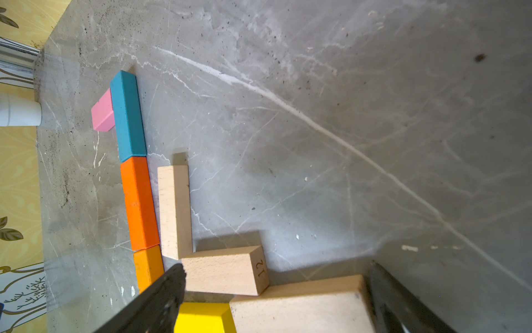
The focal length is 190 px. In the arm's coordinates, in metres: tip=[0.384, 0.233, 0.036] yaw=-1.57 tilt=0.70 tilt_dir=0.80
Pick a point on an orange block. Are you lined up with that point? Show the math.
Orange block: pixel (143, 230)
Going straight down, the gripper lands at: (297, 252)
Error right in the picture ≈ -0.161 m
Error up in the picture ≈ -0.010 m (measured parallel to the ground, though from here the point appears above the landing spot)
Picture right, in the arm's axes = (cos(yaw), sin(yaw)) = (cos(-1.57), sin(-1.57)) = (0.001, -1.000)
Picture up, in the arm's axes = (-sin(yaw), cos(yaw)) = (1.000, 0.001)
Move = error right * picture right + error up * picture up = -0.161 * (0.001, -1.000) + (-0.010) * (1.000, 0.001) = (-0.010, 0.161) m
Target = tip + move = (0.384, 0.233) + (-0.010, 0.161) = (0.374, 0.394) m
Distance to move = sqrt((-0.010)^2 + 0.161^2) = 0.161 m
Lined up (within 0.02 m)? 0.161 >= 0.02, so no
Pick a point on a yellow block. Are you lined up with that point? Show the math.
Yellow block: pixel (200, 317)
Going straight down, the gripper lands at: (297, 252)
Error right in the picture ≈ -0.074 m
Error up in the picture ≈ -0.059 m
Picture right, in the arm's axes = (cos(yaw), sin(yaw)) = (cos(-1.57), sin(-1.57)) = (0.001, -1.000)
Picture up, in the arm's axes = (-sin(yaw), cos(yaw)) = (1.000, 0.001)
Move = error right * picture right + error up * picture up = -0.074 * (0.001, -1.000) + (-0.059) * (1.000, 0.001) = (-0.059, 0.074) m
Target = tip + move = (0.384, 0.233) + (-0.059, 0.074) = (0.325, 0.307) m
Distance to move = sqrt((-0.059)^2 + 0.074^2) = 0.095 m
Lined up (within 0.02 m)? 0.095 >= 0.02, so no
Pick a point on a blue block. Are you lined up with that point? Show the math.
Blue block: pixel (124, 93)
Going straight down, the gripper lands at: (297, 252)
Error right in the picture ≈ -0.194 m
Error up in the picture ≈ 0.125 m
Picture right, in the arm's axes = (cos(yaw), sin(yaw)) = (cos(-1.57), sin(-1.57)) = (0.001, -1.000)
Picture up, in the arm's axes = (-sin(yaw), cos(yaw)) = (1.000, 0.001)
Move = error right * picture right + error up * picture up = -0.194 * (0.001, -1.000) + 0.125 * (1.000, 0.001) = (0.125, 0.194) m
Target = tip + move = (0.384, 0.233) + (0.125, 0.194) = (0.509, 0.427) m
Distance to move = sqrt(0.125^2 + 0.194^2) = 0.231 m
Lined up (within 0.02 m)? 0.231 >= 0.02, so no
